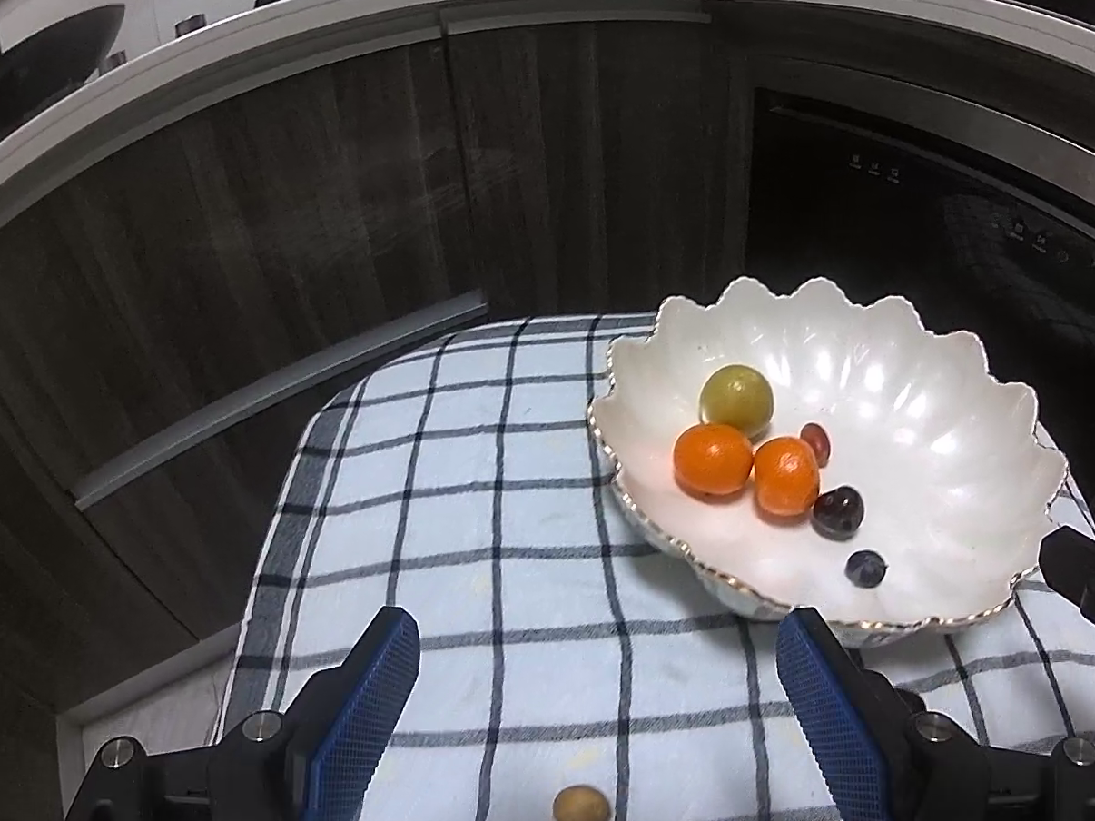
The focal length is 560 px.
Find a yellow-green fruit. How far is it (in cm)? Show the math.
Pixel: (737, 397)
Edge pixels: (703, 386), (773, 408)
Size in pixels = sqrt((773 - 703)^2 + (408 - 386)^2) = 73 px
True size: about 4.6 cm
Depth = focal length * true size / size in pixels = 560 * 4.6 / 73 = 35.3 cm
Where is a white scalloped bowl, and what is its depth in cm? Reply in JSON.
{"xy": [944, 454], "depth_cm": 32.9}
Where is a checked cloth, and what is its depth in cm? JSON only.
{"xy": [449, 491], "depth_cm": 34.2}
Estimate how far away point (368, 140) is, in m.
0.45
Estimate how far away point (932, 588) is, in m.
0.26
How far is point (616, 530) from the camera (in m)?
0.32
